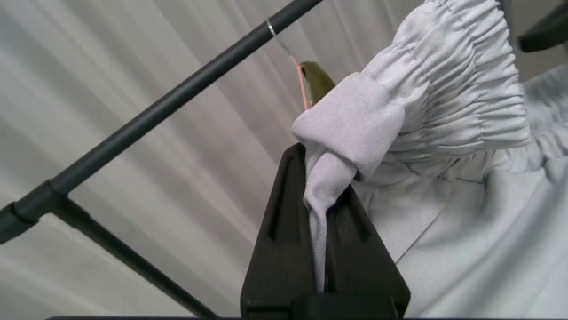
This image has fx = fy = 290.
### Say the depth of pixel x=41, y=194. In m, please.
0.336

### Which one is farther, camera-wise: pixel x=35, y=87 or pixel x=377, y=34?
pixel x=377, y=34

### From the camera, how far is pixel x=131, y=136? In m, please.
0.367

